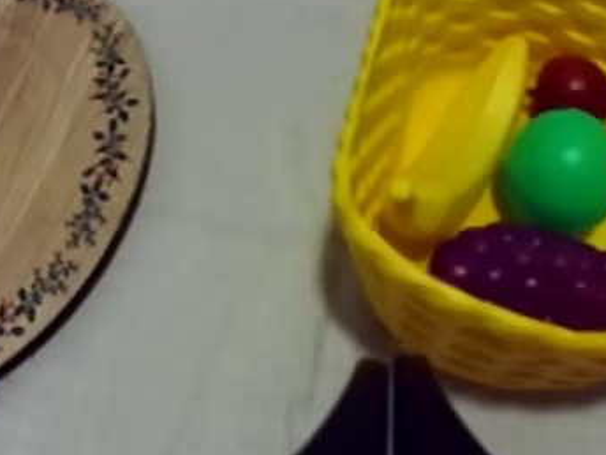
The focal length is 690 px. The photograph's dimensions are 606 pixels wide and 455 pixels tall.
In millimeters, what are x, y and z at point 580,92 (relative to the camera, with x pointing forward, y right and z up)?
(339, 146, 73)

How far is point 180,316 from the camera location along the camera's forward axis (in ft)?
1.027

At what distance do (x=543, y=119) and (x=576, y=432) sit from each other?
0.495 ft

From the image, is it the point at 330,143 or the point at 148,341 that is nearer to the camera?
the point at 148,341

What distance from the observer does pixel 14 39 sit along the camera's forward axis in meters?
0.388

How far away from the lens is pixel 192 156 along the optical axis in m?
0.356

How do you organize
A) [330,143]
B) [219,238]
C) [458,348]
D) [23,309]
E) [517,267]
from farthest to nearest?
[330,143] > [219,238] > [23,309] > [517,267] > [458,348]

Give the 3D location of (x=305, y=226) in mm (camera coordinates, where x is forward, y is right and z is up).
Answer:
(339, 1, 0)

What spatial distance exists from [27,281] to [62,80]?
0.124 m

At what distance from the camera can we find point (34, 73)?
1.227ft

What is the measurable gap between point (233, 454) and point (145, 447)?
3.9 cm

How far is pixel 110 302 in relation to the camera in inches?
12.41

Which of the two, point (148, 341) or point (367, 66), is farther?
point (148, 341)

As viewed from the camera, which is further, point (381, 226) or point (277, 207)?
point (277, 207)

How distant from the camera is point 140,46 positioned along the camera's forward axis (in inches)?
14.74

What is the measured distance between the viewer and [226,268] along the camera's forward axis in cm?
32.6

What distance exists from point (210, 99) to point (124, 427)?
18.2cm

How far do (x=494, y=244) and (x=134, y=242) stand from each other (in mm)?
171

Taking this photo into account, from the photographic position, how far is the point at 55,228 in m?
0.323

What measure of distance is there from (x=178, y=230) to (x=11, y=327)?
9.6 centimetres

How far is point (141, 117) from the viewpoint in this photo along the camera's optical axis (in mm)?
351

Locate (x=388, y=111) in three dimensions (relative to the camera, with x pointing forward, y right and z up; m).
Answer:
(0.314, 0.039, 0.054)

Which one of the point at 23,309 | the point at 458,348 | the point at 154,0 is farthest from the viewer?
the point at 154,0
